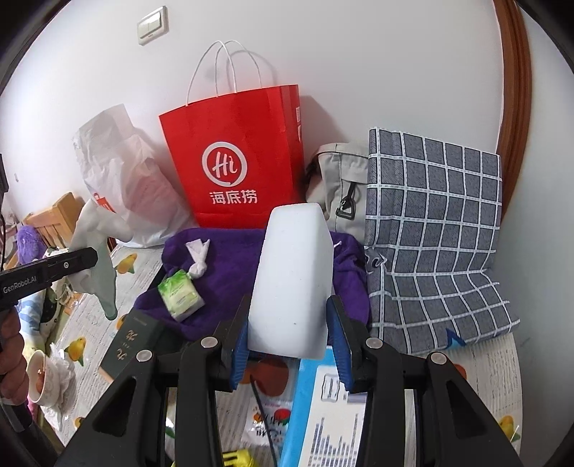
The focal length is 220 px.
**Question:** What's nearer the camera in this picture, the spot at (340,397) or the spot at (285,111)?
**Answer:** spot at (340,397)

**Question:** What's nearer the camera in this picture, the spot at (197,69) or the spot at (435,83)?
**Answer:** spot at (435,83)

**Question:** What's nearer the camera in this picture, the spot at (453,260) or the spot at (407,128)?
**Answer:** spot at (453,260)

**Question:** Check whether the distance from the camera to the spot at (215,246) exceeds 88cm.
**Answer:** No.

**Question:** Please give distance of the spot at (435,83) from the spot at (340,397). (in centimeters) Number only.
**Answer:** 53.4

